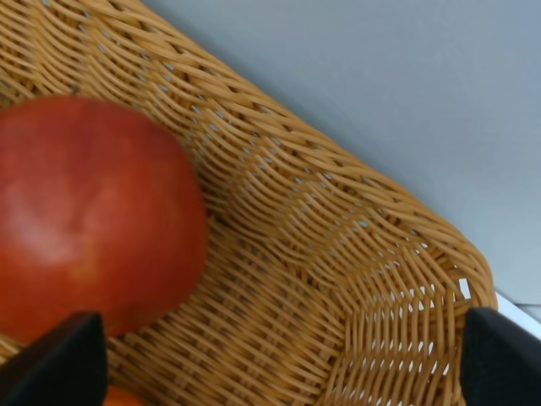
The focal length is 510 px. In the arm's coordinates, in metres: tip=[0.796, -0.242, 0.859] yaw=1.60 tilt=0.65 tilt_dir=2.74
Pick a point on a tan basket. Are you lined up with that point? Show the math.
Tan basket: pixel (330, 300)
Going straight down, the gripper lands at: (206, 323)
Error right in the image ≈ 0.056 m
Error up in the image ≈ 0.008 m
Image right, in the arm's axes = (cos(yaw), sin(yaw)) = (cos(1.60), sin(1.60)) = (-0.029, 1.000)
Image up, in the arm's axes = (-sin(yaw), cos(yaw)) = (-1.000, -0.029)
Move = error right × image right + error up × image up = 0.056 × (-0.029, 1.000) + 0.008 × (-1.000, -0.029) = (-0.010, 0.056) m
Goal = tip + move = (0.796, -0.242) + (-0.010, 0.056) = (0.786, -0.186) m
Distance to move = √((-0.010)² + 0.056²) = 0.057 m
Lined up (within 0.02 m)? 0.057 ≥ 0.02, so no
